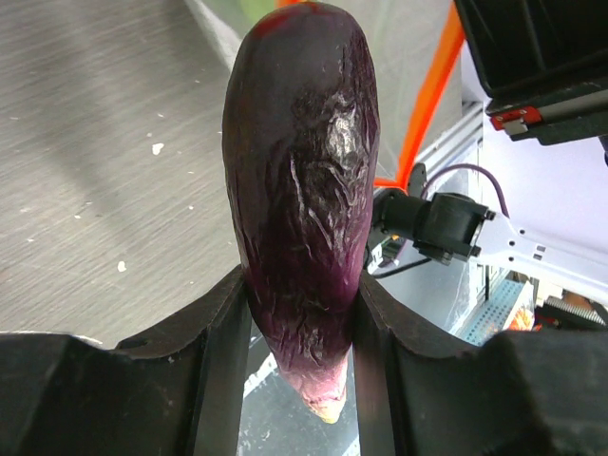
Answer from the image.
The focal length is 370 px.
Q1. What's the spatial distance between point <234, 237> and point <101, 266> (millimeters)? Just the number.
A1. 131

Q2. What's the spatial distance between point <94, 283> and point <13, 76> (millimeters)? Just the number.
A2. 162

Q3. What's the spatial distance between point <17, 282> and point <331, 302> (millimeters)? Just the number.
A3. 273

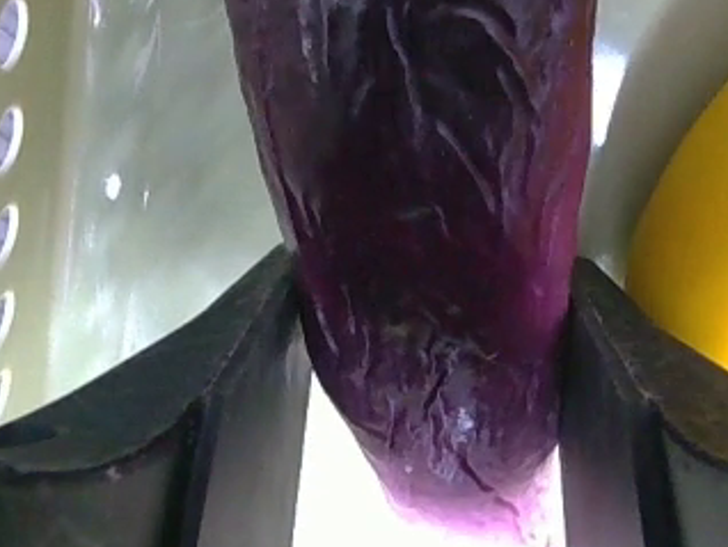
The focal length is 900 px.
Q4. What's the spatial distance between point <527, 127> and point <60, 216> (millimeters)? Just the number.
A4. 87

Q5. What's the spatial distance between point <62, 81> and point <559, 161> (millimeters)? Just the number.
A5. 76

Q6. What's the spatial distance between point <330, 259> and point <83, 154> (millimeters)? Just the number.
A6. 59

